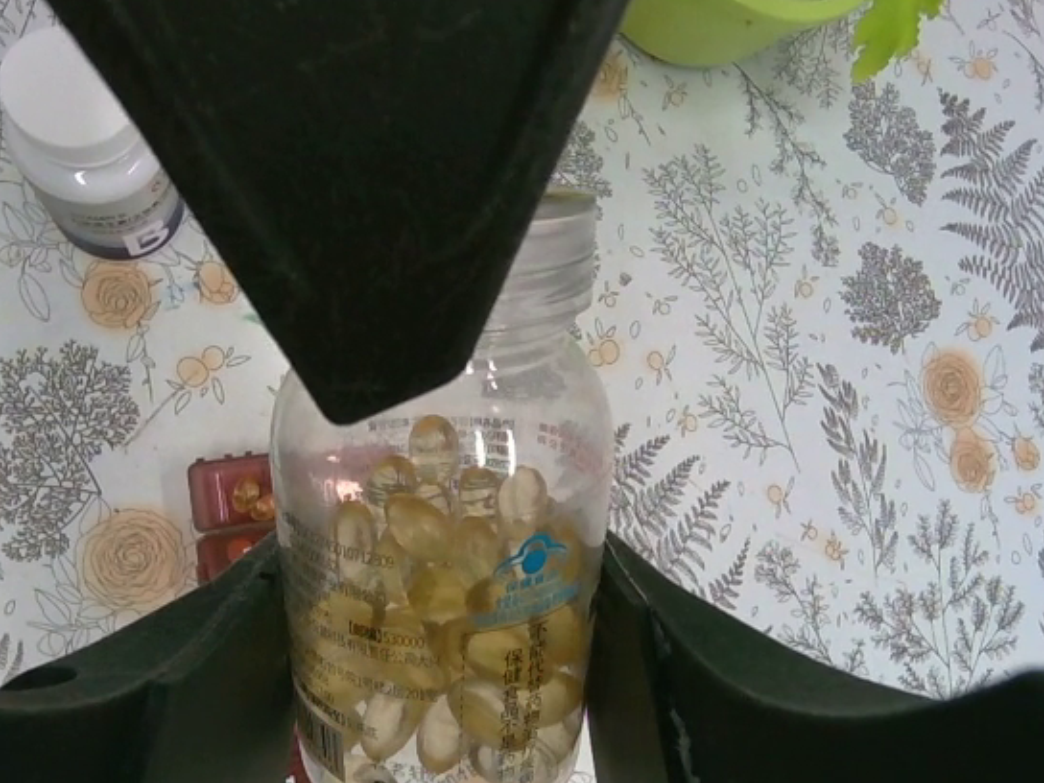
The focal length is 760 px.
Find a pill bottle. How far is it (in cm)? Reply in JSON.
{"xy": [440, 522], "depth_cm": 9.2}
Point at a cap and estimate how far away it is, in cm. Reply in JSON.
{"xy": [56, 96], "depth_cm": 22.1}
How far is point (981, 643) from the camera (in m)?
0.384
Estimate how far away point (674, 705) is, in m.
0.080
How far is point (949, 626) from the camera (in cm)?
38.1
